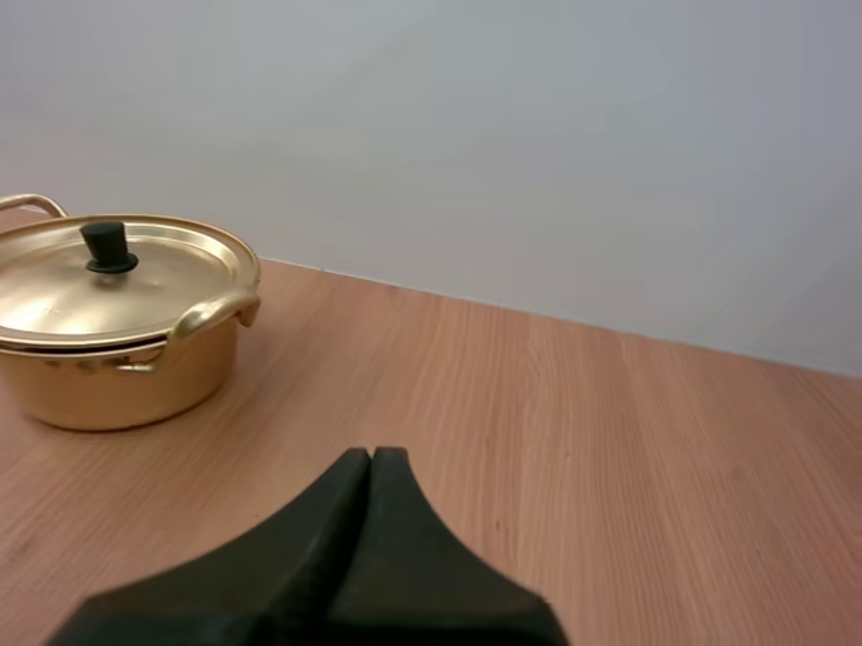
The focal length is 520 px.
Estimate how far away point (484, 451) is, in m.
0.33
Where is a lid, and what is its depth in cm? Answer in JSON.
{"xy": [90, 281], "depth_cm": 29.1}
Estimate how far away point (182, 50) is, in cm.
42.6
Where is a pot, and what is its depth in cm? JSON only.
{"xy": [124, 308], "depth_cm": 27.8}
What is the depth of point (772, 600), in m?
0.26
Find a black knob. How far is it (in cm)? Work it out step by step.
Pixel: (103, 236)
Endpoints: (105, 223), (114, 273)
Span in pixels = sqrt((114 - 105)^2 + (273 - 223)^2) = 51 px
True span ≈ 2.9 cm
Distance = focal length * true span / span in pixels = 520 * 2.9 / 51 = 29.6 cm
